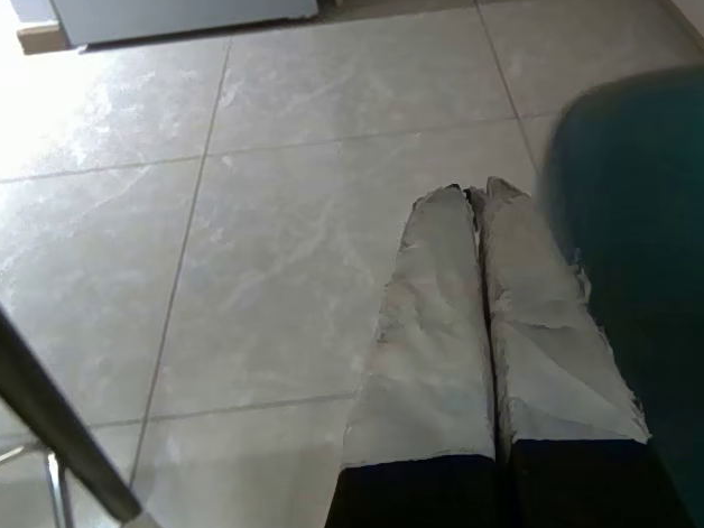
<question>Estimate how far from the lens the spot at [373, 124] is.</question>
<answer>Approximately 1442 mm.</answer>
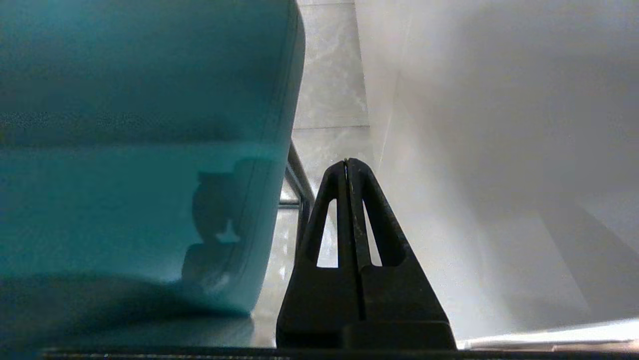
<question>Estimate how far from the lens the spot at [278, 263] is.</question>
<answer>Approximately 771 mm.</answer>
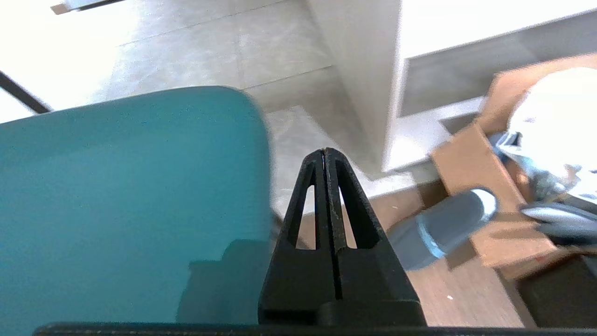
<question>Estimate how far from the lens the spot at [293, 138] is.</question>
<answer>Approximately 1039 mm.</answer>
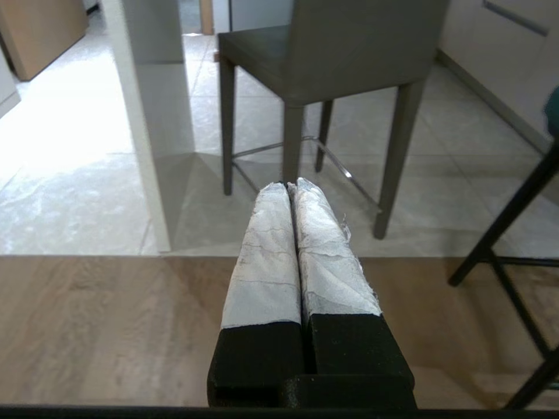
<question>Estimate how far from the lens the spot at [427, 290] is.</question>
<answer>Approximately 1125 mm.</answer>
